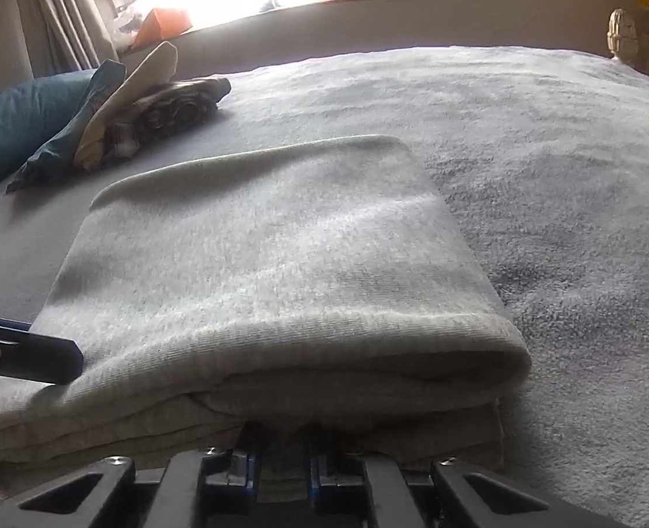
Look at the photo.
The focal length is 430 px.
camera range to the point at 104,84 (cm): 60
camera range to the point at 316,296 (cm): 13
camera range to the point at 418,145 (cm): 38
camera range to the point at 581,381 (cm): 16
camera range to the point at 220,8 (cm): 190
